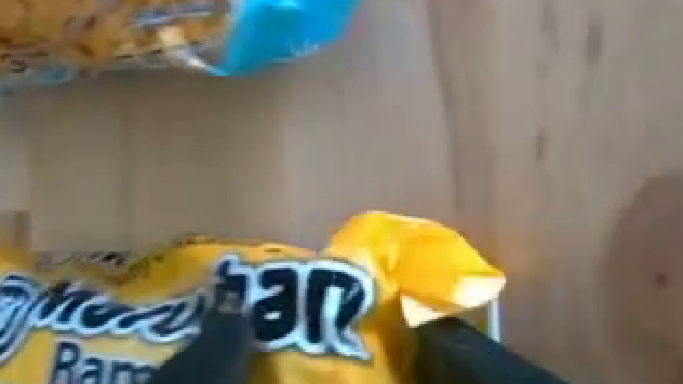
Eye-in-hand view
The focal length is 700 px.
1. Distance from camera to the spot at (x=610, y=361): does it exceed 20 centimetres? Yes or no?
no
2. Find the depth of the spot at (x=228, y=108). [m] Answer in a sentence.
From the viewpoint of this photo, the spot at (x=228, y=108) is 0.130 metres away.
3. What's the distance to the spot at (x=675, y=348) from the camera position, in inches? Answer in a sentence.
From where the picture was taken, the spot at (x=675, y=348) is about 3.5 inches away.
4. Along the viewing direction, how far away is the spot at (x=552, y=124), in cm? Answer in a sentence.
The distance between the lens and the spot at (x=552, y=124) is 9.8 centimetres.
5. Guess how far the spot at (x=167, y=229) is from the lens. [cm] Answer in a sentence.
The spot at (x=167, y=229) is at a depth of 13.9 centimetres.
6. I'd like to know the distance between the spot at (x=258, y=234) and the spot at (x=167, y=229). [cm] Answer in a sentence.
The direct distance between the spot at (x=258, y=234) and the spot at (x=167, y=229) works out to 2.4 centimetres.
